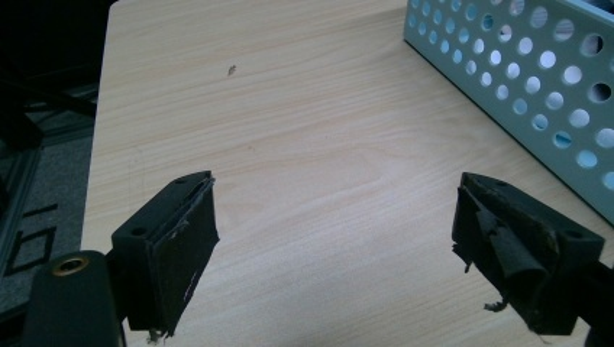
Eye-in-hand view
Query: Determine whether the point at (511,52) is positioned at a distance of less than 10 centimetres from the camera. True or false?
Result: False.
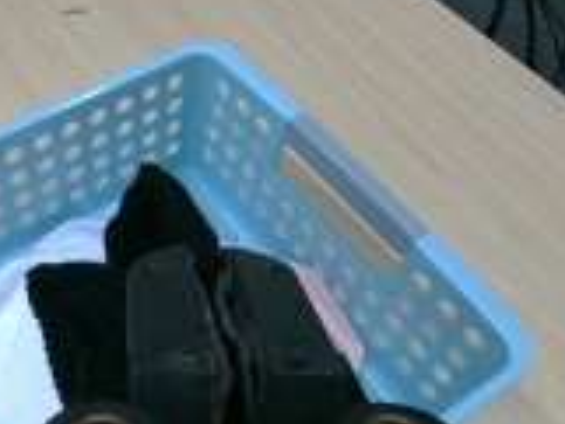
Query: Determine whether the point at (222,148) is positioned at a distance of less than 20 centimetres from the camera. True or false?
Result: False.
